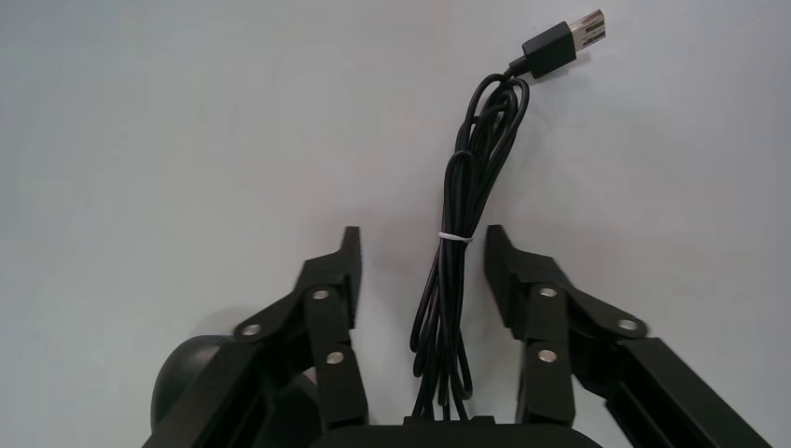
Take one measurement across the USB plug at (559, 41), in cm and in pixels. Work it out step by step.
Physical size ≈ 1.6 cm
Endpoints: (552, 27), (570, 62)
Size in the image = √((570 - 552)² + (62 - 27)²) = 39 px
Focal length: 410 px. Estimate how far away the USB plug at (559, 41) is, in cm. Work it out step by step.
Distance = focal length × physical size / size in the image = 410 × 1.6 / 39 = 16.8 cm
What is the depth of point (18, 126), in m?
0.232
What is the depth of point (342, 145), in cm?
19.5
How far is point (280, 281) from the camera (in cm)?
19.9
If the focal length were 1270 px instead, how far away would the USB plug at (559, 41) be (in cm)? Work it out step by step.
Distance = focal length × physical size / size in the image = 1270 × 1.6 / 39 = 52.1 cm
